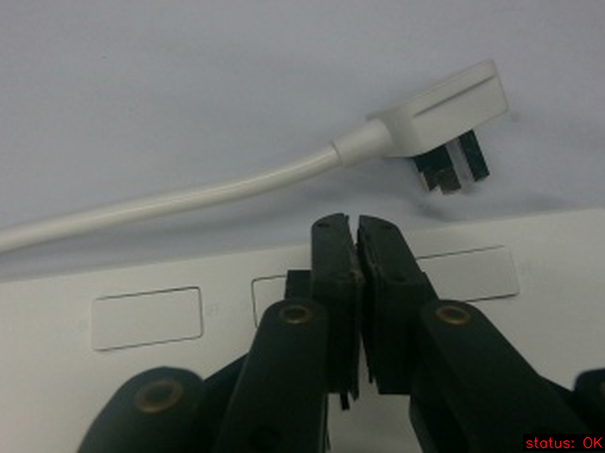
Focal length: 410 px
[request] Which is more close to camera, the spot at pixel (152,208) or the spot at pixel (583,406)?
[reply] The spot at pixel (583,406)
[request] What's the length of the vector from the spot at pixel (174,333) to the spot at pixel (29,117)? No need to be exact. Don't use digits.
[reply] Eleven centimetres
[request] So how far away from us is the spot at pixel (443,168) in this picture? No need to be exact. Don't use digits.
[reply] Thirteen centimetres
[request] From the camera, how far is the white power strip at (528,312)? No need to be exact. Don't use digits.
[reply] Eleven centimetres
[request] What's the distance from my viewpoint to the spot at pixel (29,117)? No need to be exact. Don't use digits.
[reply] Sixteen centimetres
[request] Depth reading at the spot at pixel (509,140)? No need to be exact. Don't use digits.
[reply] Fifteen centimetres
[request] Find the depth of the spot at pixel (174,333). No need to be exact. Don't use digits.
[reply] Eleven centimetres
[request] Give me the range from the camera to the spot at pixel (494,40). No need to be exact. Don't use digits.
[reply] Sixteen centimetres
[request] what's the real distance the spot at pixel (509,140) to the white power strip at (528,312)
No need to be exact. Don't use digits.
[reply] Seven centimetres
